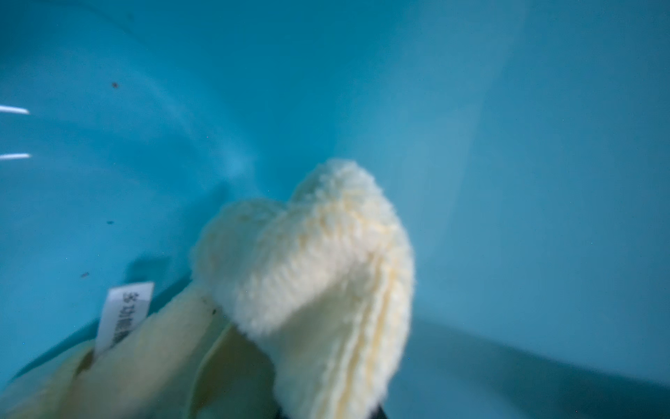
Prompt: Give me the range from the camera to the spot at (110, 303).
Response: 9.5 centimetres

